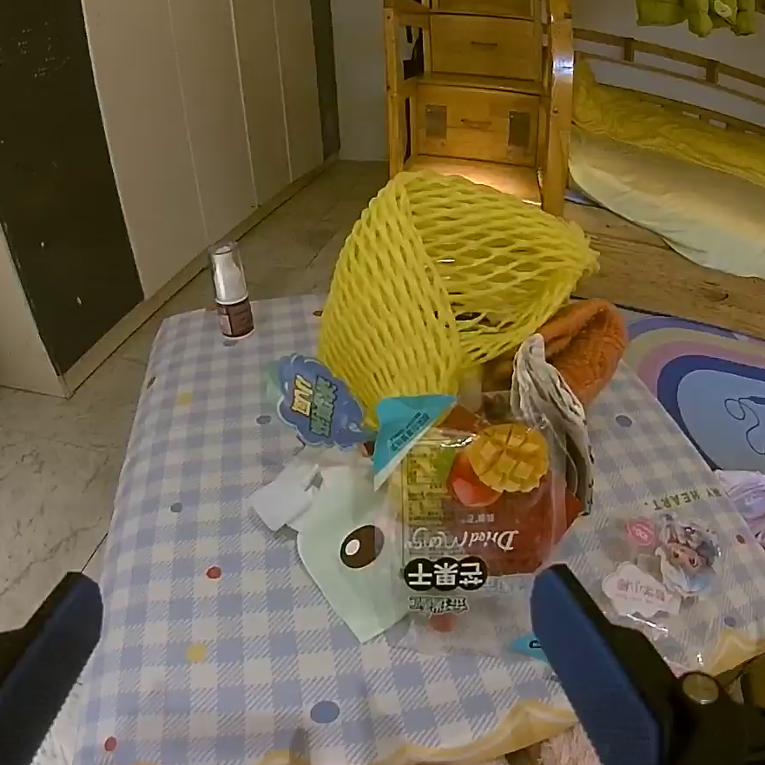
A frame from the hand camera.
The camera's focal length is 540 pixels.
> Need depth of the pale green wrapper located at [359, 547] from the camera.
About 30.8 centimeters
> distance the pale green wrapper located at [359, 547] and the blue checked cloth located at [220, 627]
About 9.4 centimeters
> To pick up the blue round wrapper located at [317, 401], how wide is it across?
About 6.4 centimeters
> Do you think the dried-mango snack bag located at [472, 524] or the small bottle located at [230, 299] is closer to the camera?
The dried-mango snack bag
